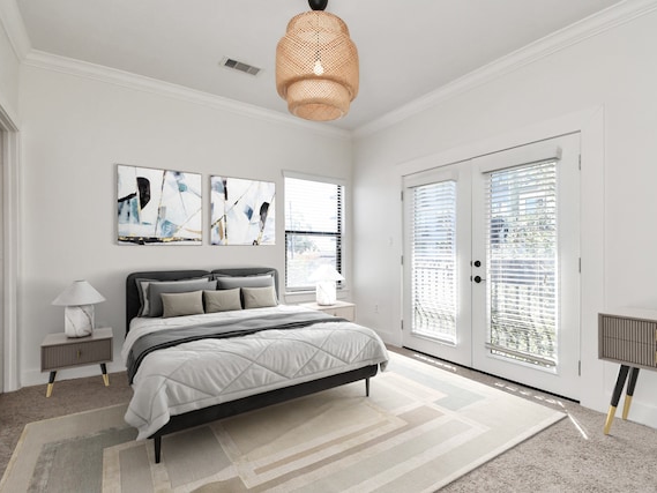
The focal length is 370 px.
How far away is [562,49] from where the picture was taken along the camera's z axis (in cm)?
297

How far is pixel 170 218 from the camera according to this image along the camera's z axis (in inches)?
159

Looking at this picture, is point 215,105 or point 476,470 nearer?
point 476,470

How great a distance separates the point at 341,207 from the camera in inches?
212

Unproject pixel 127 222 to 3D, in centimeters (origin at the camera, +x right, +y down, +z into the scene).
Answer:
(-203, -25, 380)

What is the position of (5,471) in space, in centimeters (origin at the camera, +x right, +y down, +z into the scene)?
(-177, 124, 209)

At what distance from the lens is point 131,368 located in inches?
99.9

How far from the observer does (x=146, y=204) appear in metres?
3.90

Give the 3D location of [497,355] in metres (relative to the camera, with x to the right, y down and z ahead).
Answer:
(1.62, 1.04, 3.47)

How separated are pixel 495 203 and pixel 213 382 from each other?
9.44 ft

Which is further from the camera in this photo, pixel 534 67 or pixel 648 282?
pixel 534 67

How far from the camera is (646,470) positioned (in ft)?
6.49

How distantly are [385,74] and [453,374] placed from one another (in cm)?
305

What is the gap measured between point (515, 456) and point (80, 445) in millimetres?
2660

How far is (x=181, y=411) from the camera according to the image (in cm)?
210

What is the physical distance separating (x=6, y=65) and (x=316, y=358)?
330 cm

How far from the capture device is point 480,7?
8.74 feet

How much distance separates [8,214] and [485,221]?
14.1 ft

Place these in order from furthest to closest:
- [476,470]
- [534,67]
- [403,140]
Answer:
1. [403,140]
2. [534,67]
3. [476,470]

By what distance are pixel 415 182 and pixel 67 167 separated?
141 inches

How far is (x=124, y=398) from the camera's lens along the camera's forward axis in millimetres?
3102

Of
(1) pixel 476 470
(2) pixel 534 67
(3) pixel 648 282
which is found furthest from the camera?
(2) pixel 534 67

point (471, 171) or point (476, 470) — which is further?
point (471, 171)
